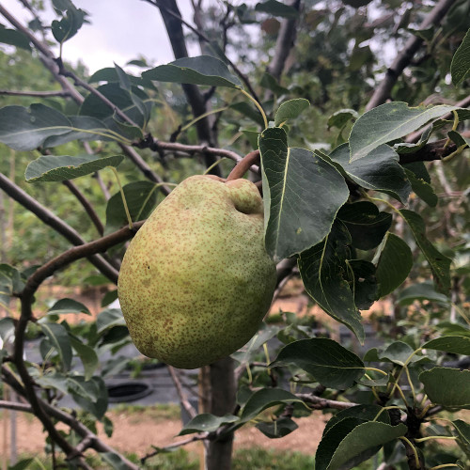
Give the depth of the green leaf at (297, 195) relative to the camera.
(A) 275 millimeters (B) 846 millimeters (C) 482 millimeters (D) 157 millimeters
A
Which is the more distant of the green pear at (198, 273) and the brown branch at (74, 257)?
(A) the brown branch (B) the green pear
A
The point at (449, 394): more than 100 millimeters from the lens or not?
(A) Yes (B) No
A
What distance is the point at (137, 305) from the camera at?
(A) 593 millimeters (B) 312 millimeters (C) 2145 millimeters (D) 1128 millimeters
B
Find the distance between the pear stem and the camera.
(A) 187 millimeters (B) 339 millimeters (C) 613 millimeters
B
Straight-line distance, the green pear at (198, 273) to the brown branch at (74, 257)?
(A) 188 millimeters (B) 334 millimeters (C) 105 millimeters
C
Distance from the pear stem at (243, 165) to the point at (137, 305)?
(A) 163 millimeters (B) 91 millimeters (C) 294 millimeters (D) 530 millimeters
B
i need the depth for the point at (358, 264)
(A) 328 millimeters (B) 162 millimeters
A
